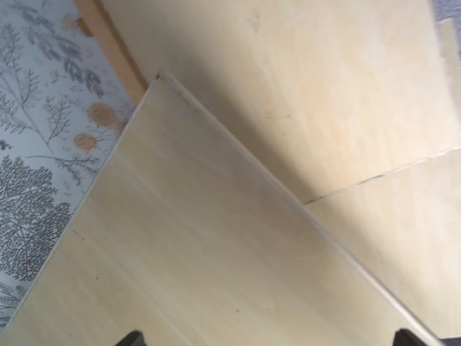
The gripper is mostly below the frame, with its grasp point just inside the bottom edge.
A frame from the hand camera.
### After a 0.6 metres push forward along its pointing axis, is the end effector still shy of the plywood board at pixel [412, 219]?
No

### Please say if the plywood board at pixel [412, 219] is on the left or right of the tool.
Right

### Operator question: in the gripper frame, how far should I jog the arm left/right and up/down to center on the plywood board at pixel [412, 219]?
Right 0.225 metres, down 0.119 metres

